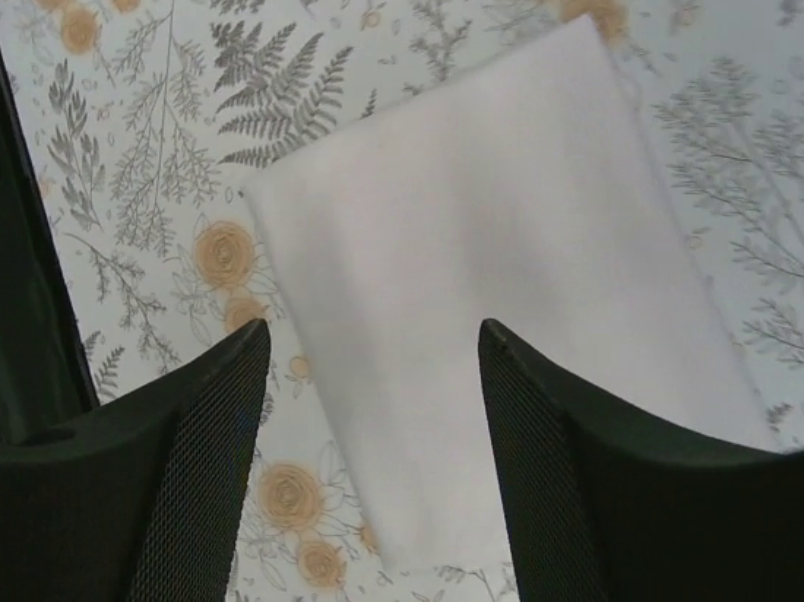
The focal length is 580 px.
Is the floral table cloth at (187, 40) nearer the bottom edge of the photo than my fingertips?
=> no
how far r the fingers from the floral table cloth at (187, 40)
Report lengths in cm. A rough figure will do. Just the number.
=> 27
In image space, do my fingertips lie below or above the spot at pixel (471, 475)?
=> above
